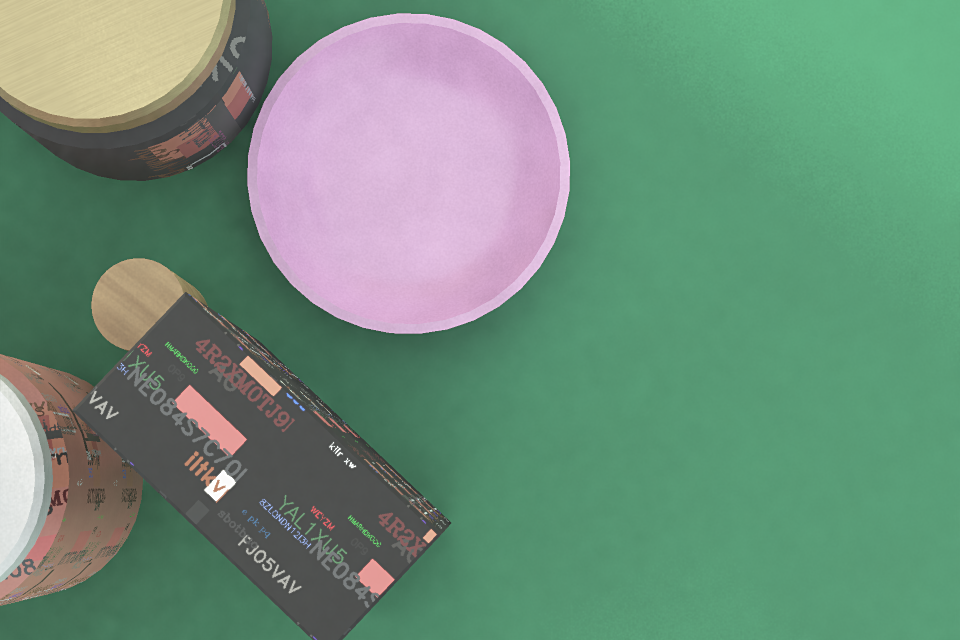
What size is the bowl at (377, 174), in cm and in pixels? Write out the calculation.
Real span ≈ 9.9 cm
Edge pixels: (248, 174), (569, 174)
Apparent span = 569 − 248 = 321 px
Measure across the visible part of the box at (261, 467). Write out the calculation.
Real span ≈ 8.3 cm
Edge pixels: (134, 346), (389, 588)
Apparent span = √((389 − 134)² + (588 − 346)²) = 352 px
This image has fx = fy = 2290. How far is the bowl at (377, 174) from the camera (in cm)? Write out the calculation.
Distance from the camera = focal length × real span / apparent span = 2290 × 9.9 / 321 = 70.6 cm
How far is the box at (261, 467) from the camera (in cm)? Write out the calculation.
Distance from the camera = focal length × real span / apparent span = 2290 × 8.3 / 352 = 54.0 cm
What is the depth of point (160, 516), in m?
0.719
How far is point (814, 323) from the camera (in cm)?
72.3
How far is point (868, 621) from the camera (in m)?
0.716
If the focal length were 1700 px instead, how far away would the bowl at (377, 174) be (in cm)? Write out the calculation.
Distance from the camera = focal length × real span / apparent span = 1700 × 9.9 / 321 = 52.4 cm
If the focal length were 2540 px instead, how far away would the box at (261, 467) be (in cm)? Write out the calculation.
Distance from the camera = focal length × real span / apparent span = 2540 × 8.3 / 352 = 59.9 cm
